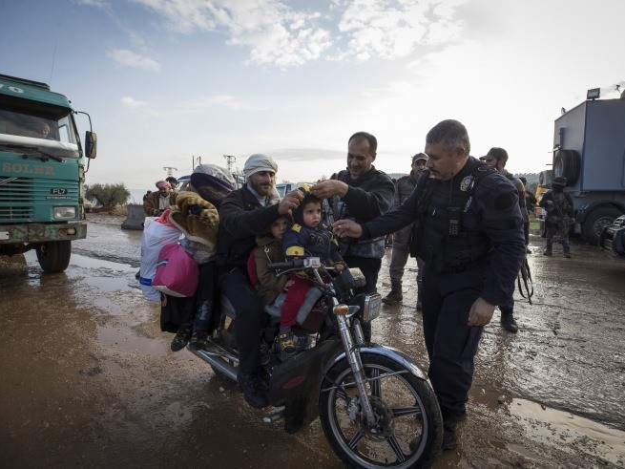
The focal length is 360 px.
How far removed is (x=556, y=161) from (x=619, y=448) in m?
11.1

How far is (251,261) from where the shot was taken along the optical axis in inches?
105

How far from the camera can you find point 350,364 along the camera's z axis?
2079 millimetres

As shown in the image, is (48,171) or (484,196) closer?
(484,196)

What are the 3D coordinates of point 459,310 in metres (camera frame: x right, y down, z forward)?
(0.93, 0.48, 2.27)

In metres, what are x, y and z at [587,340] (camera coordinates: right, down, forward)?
(3.06, 1.18, 3.94)

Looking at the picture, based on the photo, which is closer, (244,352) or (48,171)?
(244,352)

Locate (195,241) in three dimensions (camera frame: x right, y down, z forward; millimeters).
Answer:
(-846, 48, 2667)

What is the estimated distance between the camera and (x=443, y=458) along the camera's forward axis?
89.7 inches

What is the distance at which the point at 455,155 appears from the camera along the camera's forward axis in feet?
7.29

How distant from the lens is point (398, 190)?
5.74 m

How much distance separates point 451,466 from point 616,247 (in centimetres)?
655

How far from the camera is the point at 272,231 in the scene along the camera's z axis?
8.39 ft

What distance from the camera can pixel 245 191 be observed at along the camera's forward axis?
2.75 metres

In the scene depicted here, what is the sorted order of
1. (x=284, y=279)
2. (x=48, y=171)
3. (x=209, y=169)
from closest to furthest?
1. (x=284, y=279)
2. (x=209, y=169)
3. (x=48, y=171)

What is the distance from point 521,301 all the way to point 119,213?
22.4 m

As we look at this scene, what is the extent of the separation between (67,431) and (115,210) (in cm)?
2334

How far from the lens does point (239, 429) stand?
2.62m

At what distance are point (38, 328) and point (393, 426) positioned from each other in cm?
440

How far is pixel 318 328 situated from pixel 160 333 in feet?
8.63

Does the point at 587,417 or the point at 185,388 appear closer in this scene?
the point at 587,417

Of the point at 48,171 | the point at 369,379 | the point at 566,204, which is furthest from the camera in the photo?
the point at 566,204

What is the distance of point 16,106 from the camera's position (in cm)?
629
